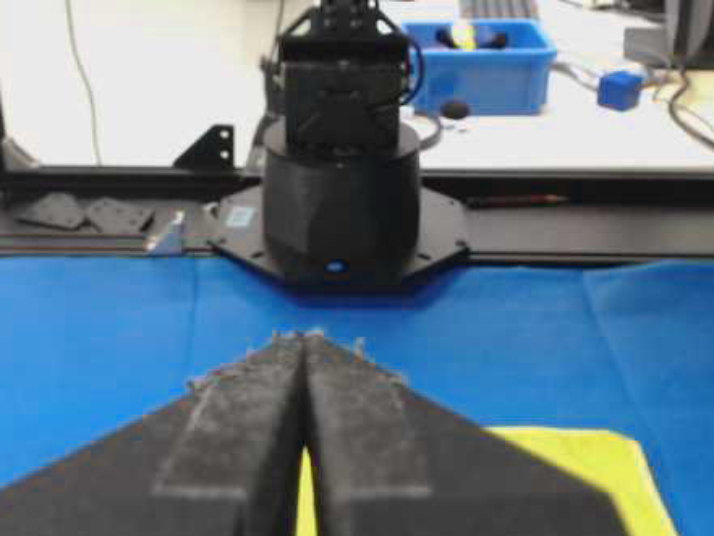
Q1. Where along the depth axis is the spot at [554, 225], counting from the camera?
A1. 0.877 metres

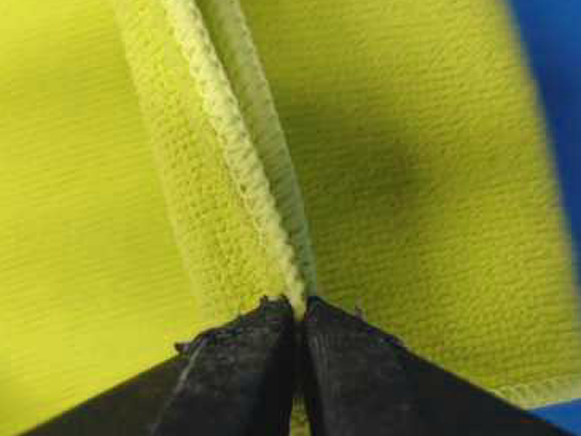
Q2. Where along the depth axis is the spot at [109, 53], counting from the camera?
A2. 0.233 metres

